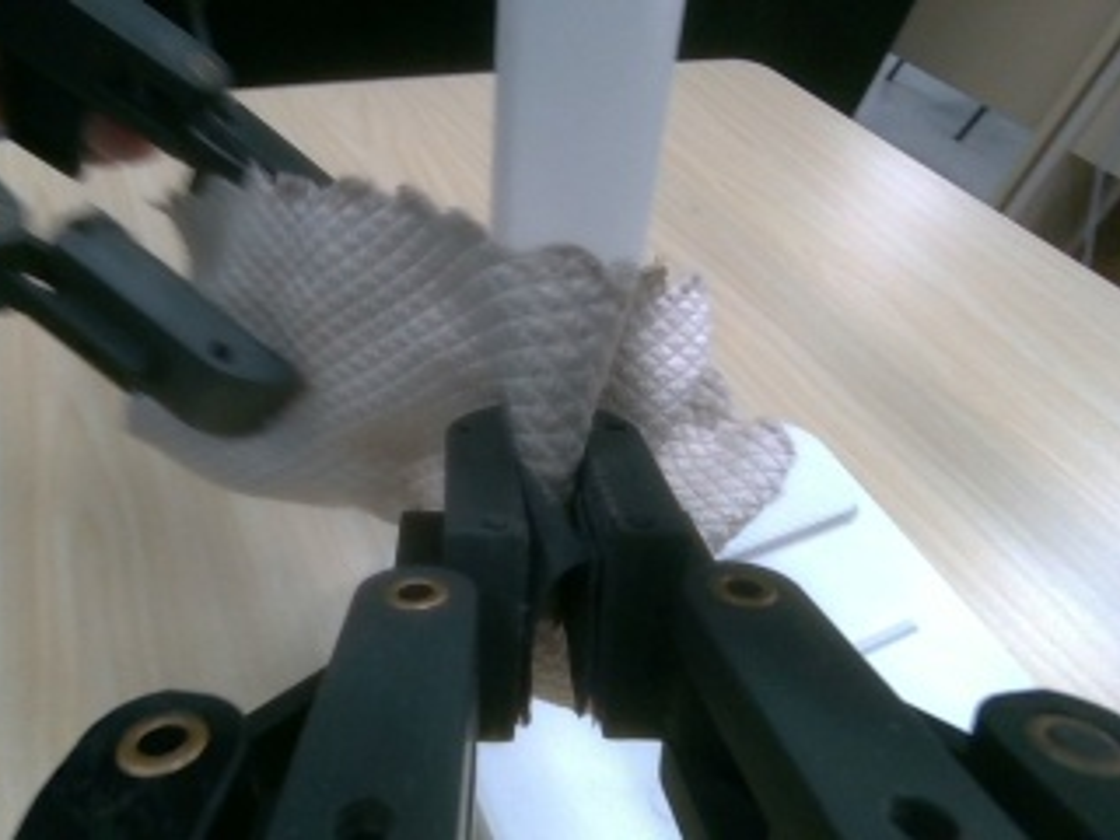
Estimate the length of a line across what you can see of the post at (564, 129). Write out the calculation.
Actual size ≈ 3.4 cm
Edges: (496, 128), (664, 131)
Size in pixels = sqrt((664 - 496)^2 + (131 - 128)^2) = 168 px
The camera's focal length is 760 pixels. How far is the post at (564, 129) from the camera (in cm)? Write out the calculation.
Depth = focal length * actual size / size in pixels = 760 * 3.4 / 168 = 15.4 cm
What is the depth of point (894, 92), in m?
2.275
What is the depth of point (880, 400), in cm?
32.6
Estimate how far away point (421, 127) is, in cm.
45.0
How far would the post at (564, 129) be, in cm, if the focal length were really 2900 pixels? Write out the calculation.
Depth = focal length * actual size / size in pixels = 2900 * 3.4 / 168 = 58.7 cm
